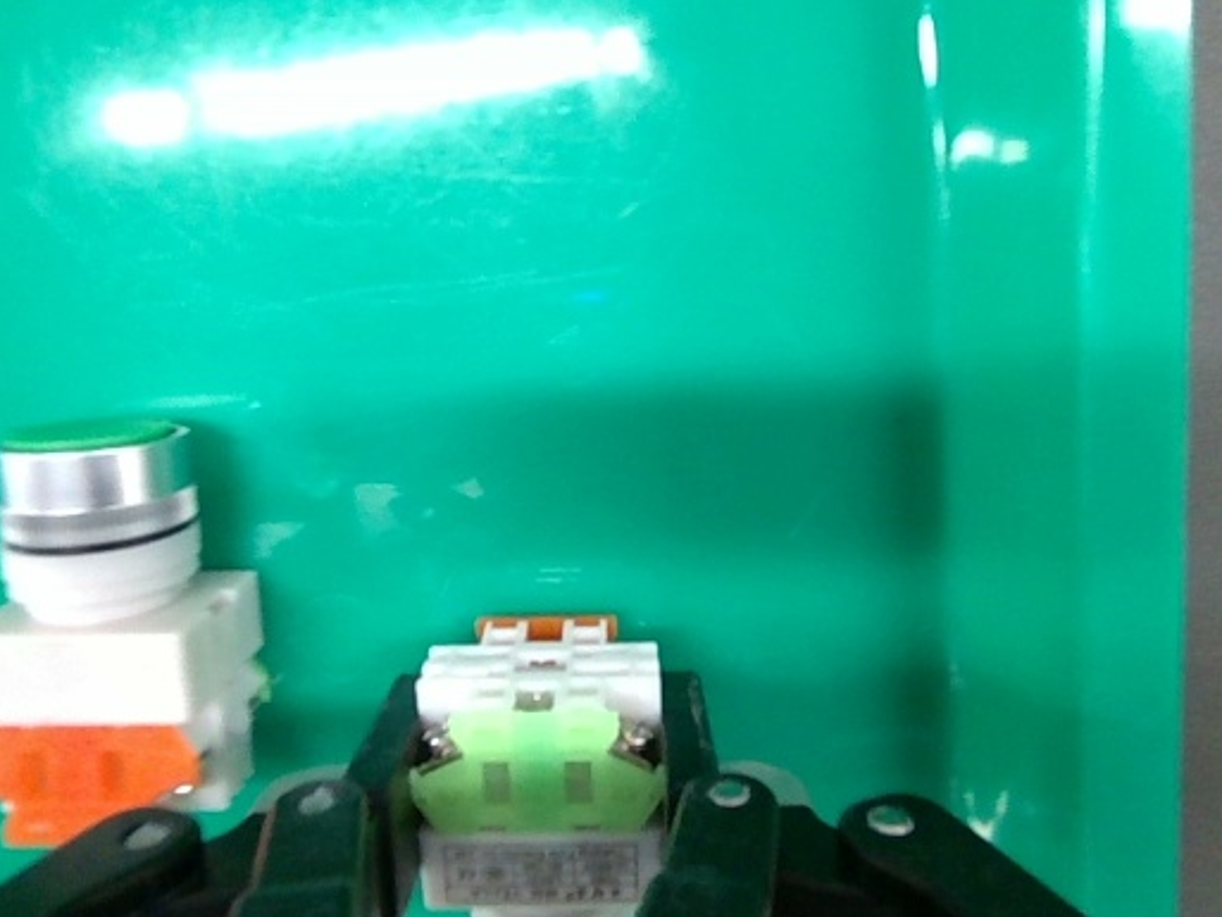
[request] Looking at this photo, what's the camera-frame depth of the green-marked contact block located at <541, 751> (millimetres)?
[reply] 131 millimetres.
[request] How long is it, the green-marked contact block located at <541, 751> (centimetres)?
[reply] 3.6 centimetres.
